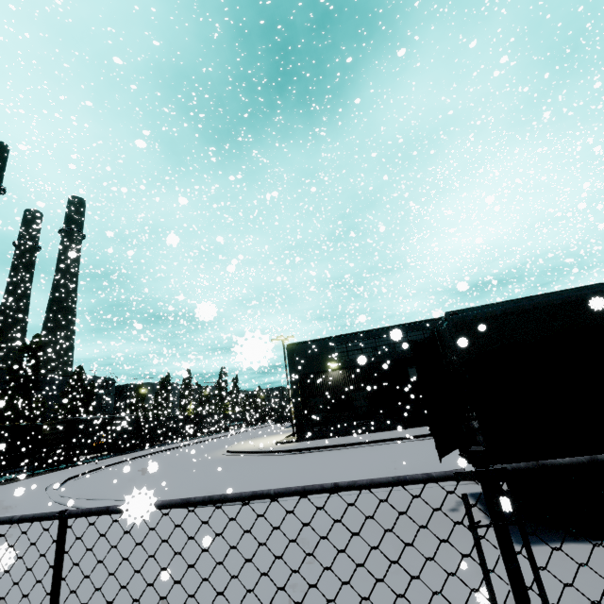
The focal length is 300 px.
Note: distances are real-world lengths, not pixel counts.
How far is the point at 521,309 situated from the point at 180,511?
33.5 ft

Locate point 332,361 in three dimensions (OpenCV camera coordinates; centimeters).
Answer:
(258, 503, 2536)

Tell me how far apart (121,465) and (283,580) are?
31621 mm

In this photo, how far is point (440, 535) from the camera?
5148mm

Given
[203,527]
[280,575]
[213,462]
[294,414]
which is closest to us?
[280,575]

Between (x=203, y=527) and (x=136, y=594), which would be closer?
(x=136, y=594)

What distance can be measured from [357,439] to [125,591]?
698 inches

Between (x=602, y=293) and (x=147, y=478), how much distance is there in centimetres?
2203

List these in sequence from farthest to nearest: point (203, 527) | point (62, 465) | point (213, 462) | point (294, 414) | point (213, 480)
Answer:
point (62, 465) → point (294, 414) → point (213, 462) → point (213, 480) → point (203, 527)

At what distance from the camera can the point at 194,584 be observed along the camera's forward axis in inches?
184

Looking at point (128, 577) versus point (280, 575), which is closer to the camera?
point (280, 575)

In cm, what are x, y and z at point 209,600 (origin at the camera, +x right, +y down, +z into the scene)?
(-129, 414, 419)

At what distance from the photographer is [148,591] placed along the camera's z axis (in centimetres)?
467

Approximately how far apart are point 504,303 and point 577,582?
389 centimetres

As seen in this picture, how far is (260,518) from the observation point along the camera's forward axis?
7.29 metres

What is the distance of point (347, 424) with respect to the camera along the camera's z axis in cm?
2366

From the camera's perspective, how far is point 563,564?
390 cm

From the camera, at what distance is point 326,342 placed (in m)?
26.0

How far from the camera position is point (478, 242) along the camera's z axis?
6.71 metres

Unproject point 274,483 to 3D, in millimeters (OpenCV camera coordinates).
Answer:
(-1110, 7242, 12039)

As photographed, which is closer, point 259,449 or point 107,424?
point 259,449

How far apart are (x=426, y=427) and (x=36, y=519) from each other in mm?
23706

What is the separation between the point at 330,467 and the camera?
13.6 metres
